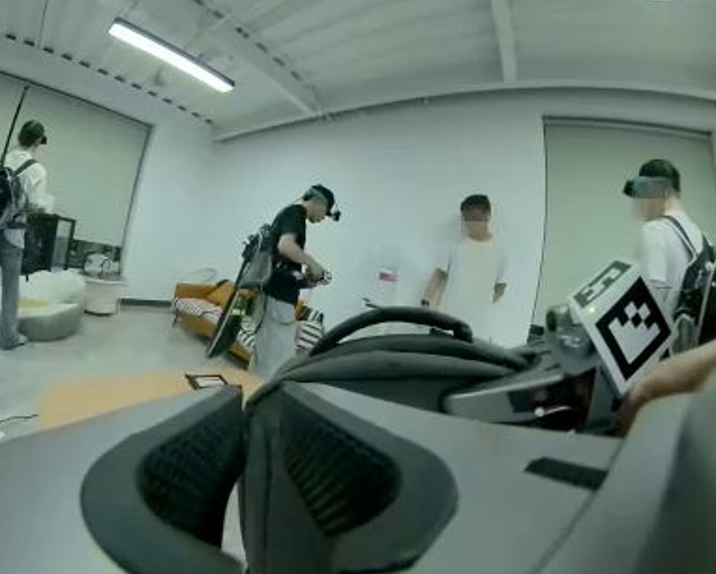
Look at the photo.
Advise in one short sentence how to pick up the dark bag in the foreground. Grip it firmly by the looped handle on top and lift it slowly.
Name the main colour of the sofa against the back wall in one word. Orange
Estimate the distance from the camera to the spot at pixel (252, 17). [m] Digits only. 1.42
distance camera the spot at pixel (216, 211)
[m] Digits only. 3.25
Length of the straight line joining the table located at (117, 394) and the spot at pixel (283, 169)? [m] Digits only. 2.67
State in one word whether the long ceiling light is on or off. On
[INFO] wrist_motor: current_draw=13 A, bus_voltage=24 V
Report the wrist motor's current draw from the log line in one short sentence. The wrist motor's current draw is 13 A.
